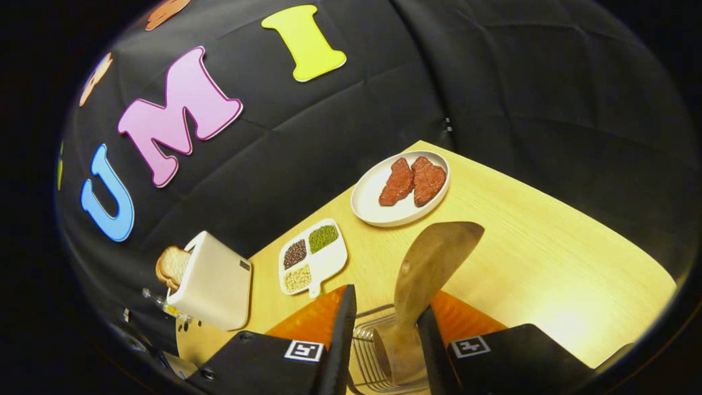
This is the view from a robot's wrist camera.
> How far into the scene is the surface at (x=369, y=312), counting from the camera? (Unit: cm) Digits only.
24.7
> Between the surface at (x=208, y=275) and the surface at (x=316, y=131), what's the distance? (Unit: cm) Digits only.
48.8
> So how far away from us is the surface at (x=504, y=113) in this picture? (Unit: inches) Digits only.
20.5
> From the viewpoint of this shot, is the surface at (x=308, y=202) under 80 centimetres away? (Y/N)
Y
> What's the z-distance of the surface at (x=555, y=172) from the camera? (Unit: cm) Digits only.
48.1
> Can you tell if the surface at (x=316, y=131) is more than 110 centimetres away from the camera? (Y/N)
N
